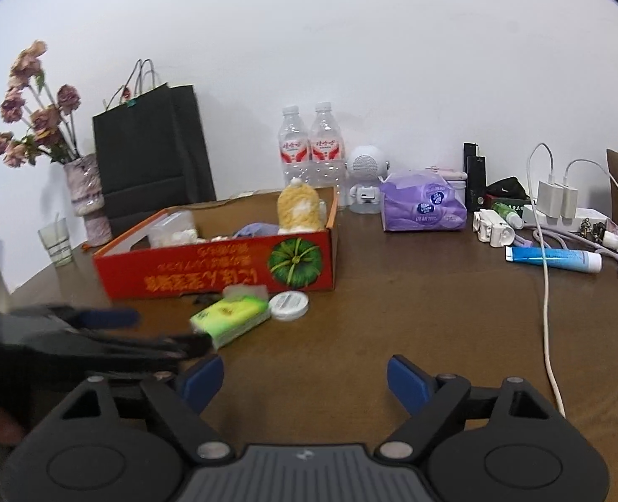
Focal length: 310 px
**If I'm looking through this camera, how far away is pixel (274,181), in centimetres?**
68.7 cm

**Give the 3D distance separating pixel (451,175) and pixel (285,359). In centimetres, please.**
47.9 cm

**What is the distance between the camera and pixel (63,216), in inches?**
31.7 in

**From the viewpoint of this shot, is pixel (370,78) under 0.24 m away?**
No

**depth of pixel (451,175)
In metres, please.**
0.542 m

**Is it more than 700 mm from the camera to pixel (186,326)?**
No

